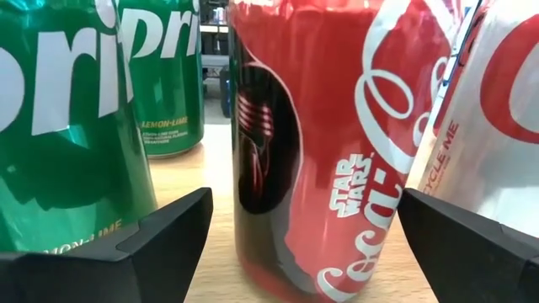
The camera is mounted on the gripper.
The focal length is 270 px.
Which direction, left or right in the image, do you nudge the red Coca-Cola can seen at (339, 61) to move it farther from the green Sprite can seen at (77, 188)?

right

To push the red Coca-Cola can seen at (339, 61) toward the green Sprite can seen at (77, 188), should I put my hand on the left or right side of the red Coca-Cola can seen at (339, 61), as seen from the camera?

right

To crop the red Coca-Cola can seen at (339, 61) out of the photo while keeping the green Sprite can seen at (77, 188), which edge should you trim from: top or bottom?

top

